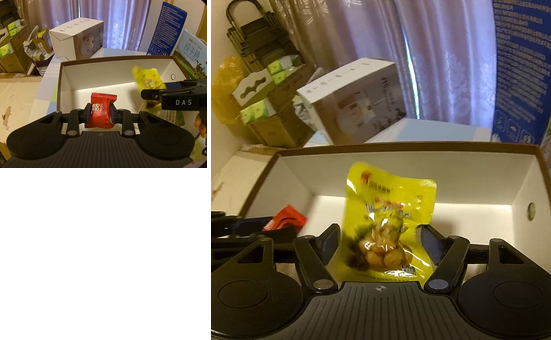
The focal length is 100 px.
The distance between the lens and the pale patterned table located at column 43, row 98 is twenty-seven centimetres.
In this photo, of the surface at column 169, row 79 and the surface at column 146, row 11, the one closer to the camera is the surface at column 169, row 79.
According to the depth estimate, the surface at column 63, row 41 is twenty-eight centimetres from the camera.
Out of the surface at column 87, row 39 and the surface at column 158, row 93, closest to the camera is the surface at column 158, row 93.
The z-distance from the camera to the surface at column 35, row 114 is twenty-three centimetres.
